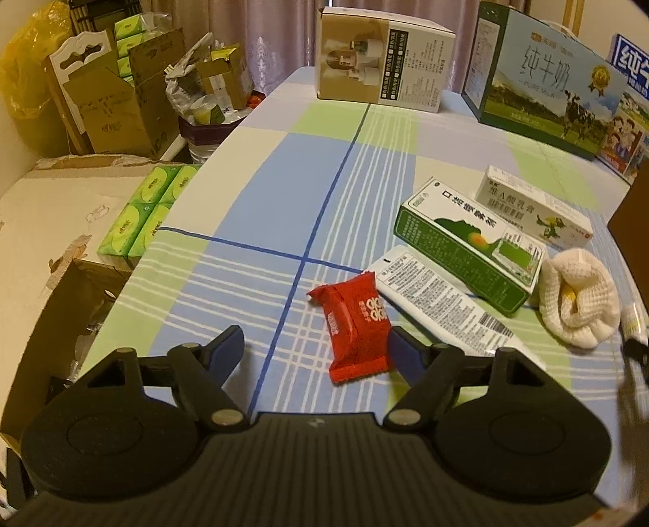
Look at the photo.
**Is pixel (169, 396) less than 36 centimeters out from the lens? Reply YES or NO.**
YES

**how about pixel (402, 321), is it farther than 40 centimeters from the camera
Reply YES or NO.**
NO

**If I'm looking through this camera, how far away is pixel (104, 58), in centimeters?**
68.4 centimeters

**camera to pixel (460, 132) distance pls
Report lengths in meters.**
0.356 meters

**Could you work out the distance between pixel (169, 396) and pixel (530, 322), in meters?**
0.251 meters

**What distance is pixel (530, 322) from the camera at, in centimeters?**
18.4 centimeters

